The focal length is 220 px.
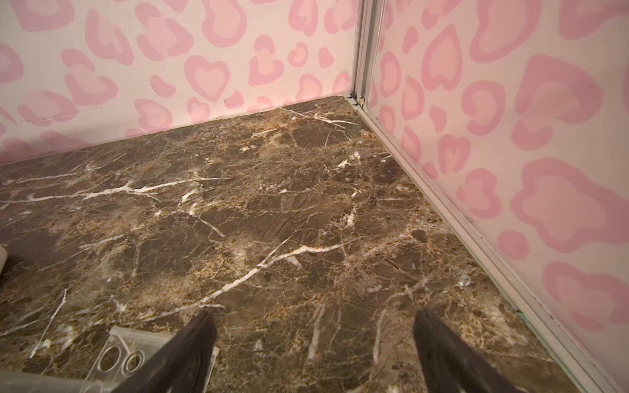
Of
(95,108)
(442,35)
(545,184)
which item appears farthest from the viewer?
(95,108)

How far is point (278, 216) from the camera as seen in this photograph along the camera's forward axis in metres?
0.270

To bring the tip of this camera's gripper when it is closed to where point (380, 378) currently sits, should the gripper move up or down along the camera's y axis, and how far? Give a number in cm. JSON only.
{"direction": "down", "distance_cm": 8.2}

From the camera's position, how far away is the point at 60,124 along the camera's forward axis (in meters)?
0.370

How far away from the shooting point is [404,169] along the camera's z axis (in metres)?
0.311

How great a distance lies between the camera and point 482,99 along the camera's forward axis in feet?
0.855

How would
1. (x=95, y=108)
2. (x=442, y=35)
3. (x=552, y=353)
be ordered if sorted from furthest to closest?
1. (x=95, y=108)
2. (x=442, y=35)
3. (x=552, y=353)

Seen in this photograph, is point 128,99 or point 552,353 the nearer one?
point 552,353

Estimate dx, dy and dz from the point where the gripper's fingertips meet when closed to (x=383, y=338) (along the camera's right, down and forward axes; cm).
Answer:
(6.2, 6.2, 9.4)

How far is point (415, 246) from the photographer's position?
0.239 metres

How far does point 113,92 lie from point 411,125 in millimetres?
505

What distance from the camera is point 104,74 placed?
34.5 centimetres

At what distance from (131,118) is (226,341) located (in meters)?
0.411

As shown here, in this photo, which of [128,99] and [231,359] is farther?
[128,99]

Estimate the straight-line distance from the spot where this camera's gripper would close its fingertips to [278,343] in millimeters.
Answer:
119

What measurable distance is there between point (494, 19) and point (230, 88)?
39.2 centimetres

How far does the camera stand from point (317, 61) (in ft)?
1.407

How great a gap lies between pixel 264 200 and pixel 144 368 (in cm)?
22.9

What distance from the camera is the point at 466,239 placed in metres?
0.244

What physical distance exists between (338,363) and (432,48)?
377 mm

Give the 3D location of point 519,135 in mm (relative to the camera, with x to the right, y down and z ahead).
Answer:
(221, -62, 234)

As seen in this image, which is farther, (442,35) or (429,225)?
(442,35)

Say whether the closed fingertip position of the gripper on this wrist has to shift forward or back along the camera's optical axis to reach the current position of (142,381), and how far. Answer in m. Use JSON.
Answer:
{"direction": "back", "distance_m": 0.036}

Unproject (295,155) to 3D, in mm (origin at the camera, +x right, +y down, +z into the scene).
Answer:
(-26, -61, 338)

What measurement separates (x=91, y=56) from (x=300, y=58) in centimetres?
32.3

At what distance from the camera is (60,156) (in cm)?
35.7

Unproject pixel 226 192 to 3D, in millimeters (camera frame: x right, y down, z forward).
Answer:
(-116, -7, 297)
